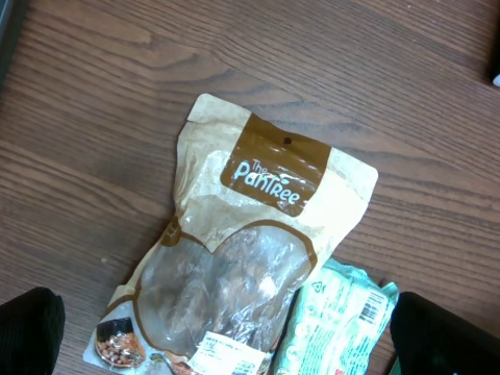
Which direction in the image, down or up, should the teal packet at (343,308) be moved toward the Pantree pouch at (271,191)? Up.
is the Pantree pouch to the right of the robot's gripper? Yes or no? Yes.
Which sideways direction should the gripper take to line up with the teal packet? Right.
